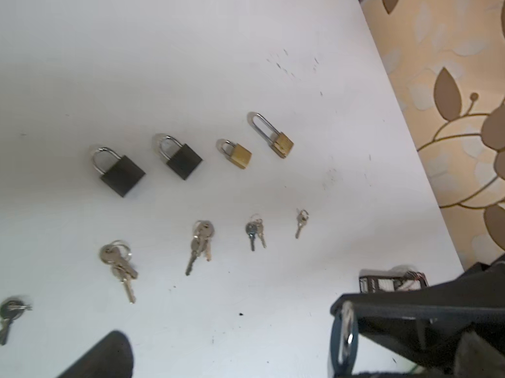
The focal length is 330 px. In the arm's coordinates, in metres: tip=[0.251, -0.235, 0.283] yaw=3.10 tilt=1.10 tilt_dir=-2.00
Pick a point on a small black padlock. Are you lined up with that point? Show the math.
Small black padlock: pixel (184, 160)
Spot straight below the gripper: (103, 359)
Gap right in the image ≈ 0.033 m
Gap up in the image ≈ 0.188 m
Image right, in the arm's axes = (cos(yaw), sin(yaw)) = (cos(3.10), sin(3.10)) = (-0.999, 0.042)
Image up, in the arm's axes = (-sin(yaw), cos(yaw)) = (-0.042, -0.999)
Move = gap right · image right + gap up · image up = 0.033 · (-0.999, 0.042) + 0.188 · (-0.042, -0.999) = (-0.041, -0.186) m
Goal = tip + move = (0.251, -0.235) + (-0.041, -0.186) = (0.210, -0.421) m
Length of the move = √((-0.041)² + (-0.186)²) = 0.190 m
Lined up (within 0.02 m)? 0.190 ≥ 0.02, so no
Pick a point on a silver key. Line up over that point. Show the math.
Silver key: pixel (10, 309)
Spot straight below the gripper: (103, 359)
Gap right in the image ≈ -0.074 m
Gap up in the image ≈ 0.033 m
Image right, in the arm's axes = (cos(yaw), sin(yaw)) = (cos(3.10), sin(3.10)) = (-0.999, 0.042)
Image up, in the arm's axes = (-sin(yaw), cos(yaw)) = (-0.042, -0.999)
Move = gap right · image right + gap up · image up = -0.074 · (-0.999, 0.042) + 0.033 · (-0.042, -0.999) = (0.073, -0.036) m
Goal = tip + move = (0.251, -0.235) + (0.073, -0.036) = (0.324, -0.271) m
Length of the move = √(0.073² + (-0.036)²) = 0.081 m
Lined up already (within 0.02 m)? 0.081 ≥ 0.02, so no
